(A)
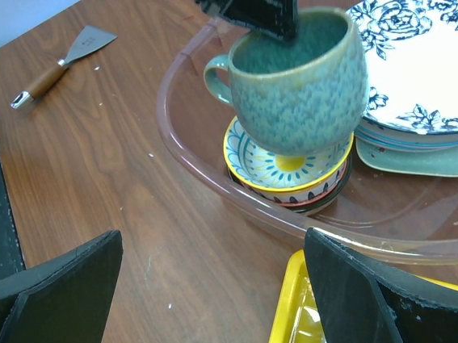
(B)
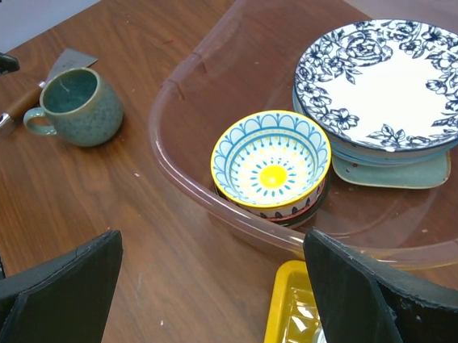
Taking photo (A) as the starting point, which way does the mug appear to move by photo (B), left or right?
left
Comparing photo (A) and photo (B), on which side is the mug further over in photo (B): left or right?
left
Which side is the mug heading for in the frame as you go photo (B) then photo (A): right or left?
right
